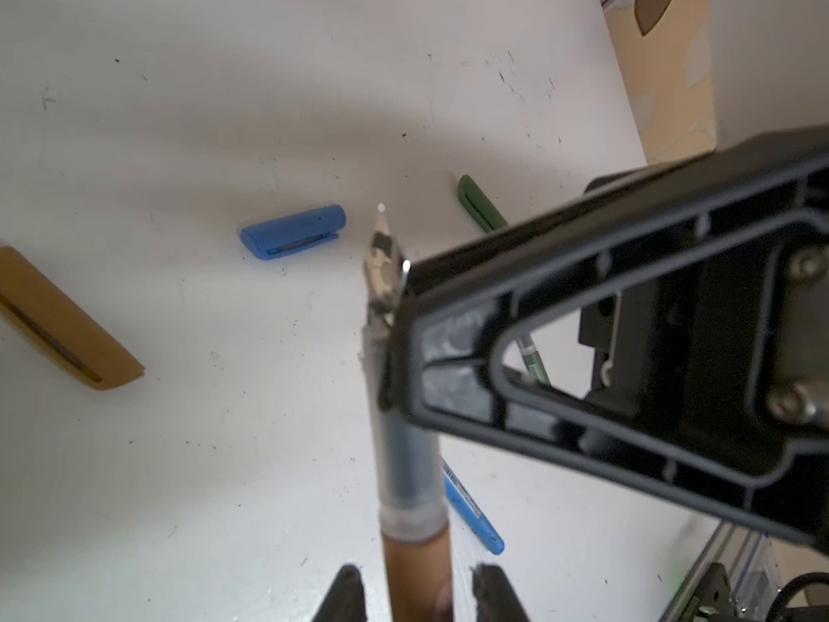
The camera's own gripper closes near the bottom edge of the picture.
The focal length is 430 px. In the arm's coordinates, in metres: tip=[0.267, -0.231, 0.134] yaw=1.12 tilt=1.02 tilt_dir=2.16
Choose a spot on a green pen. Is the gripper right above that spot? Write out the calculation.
Green pen: at (473, 200)
Spot straight below the gripper: (234, 558)
Offset right in the picture ~ 0.133 m
Offset up in the picture ~ 0.222 m
Picture right, in the arm's axes = (cos(yaw), sin(yaw)) = (cos(1.12), sin(1.12)) = (0.436, 0.900)
Picture up, in the arm's axes = (-sin(yaw), cos(yaw)) = (-0.900, 0.436)
Move = offset right * picture right + offset up * picture up = 0.133 * (0.436, 0.900) + 0.222 * (-0.900, 0.436) = (-0.142, 0.216) m
Goal = tip + move = (0.267, -0.231) + (-0.142, 0.216) = (0.125, -0.015) m
Distance to move = sqrt((-0.142)**2 + 0.216**2) = 0.258 m
Lined up (within 0.02 m)? 0.258 >= 0.02, so no
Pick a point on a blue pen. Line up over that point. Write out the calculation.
Blue pen: at (478, 527)
Spot straight below the gripper: (234, 558)
Offset right in the picture ~ 0.139 m
Offset up in the picture ~ 0.009 m
Picture right, in the arm's axes = (cos(yaw), sin(yaw)) = (cos(1.12), sin(1.12)) = (0.436, 0.900)
Picture up, in the arm's axes = (-sin(yaw), cos(yaw)) = (-0.900, 0.436)
Move = offset right * picture right + offset up * picture up = 0.139 * (0.436, 0.900) + 0.009 * (-0.900, 0.436) = (0.053, 0.129) m
Goal = tip + move = (0.267, -0.231) + (0.053, 0.129) = (0.320, -0.102) m
Distance to move = sqrt(0.053**2 + 0.129**2) = 0.139 m
Lined up before the move (within 0.02 m)? 0.139 >= 0.02, so no
